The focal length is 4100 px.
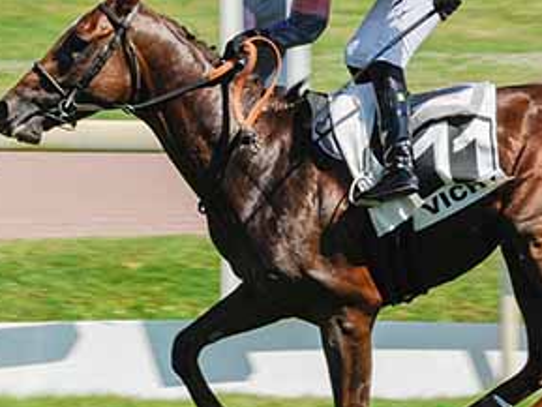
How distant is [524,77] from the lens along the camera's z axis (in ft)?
94.5

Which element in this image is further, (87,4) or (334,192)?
(87,4)

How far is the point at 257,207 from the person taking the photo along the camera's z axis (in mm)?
12522

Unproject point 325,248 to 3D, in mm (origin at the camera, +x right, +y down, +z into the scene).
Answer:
(165, 137, 12471)

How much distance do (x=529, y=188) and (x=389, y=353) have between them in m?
3.39

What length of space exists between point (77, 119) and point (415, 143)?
1.04 m

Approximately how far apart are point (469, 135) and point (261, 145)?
25.5 inches

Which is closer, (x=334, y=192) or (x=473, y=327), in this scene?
(x=334, y=192)

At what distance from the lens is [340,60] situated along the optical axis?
30.3m

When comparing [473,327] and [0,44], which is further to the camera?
[0,44]

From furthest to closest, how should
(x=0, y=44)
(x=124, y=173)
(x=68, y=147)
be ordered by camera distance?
(x=0, y=44) → (x=124, y=173) → (x=68, y=147)

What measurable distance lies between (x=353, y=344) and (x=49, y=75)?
123cm

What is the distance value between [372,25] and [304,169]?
0.51m

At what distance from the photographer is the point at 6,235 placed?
19730 mm

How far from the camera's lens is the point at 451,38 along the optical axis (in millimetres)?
32674

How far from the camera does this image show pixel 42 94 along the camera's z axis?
40.9 ft

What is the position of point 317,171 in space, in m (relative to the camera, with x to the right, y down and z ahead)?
(0.14, -0.10, 12.63)

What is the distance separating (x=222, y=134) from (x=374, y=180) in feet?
1.70

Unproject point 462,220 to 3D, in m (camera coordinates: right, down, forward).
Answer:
(0.60, 0.05, 12.86)

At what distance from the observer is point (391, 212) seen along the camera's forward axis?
12.5 m

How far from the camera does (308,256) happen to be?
12.4 metres

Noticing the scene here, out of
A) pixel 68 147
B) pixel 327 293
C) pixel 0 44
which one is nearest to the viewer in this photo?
pixel 327 293

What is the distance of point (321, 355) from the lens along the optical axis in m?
15.9
